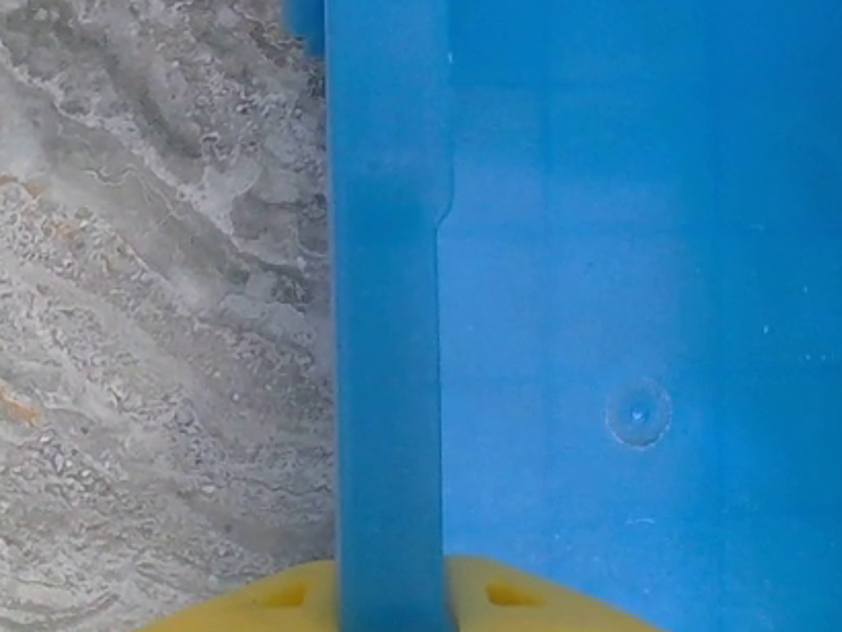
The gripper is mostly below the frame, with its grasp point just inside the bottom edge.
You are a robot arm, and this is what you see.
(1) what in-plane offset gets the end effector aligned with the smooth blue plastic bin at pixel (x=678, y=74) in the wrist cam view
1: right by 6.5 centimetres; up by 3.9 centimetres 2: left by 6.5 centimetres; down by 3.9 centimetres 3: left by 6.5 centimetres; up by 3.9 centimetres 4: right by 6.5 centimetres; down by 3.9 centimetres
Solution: 1
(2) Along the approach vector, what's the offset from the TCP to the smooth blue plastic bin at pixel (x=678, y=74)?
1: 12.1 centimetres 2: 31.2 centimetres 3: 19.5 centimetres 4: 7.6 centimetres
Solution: 1
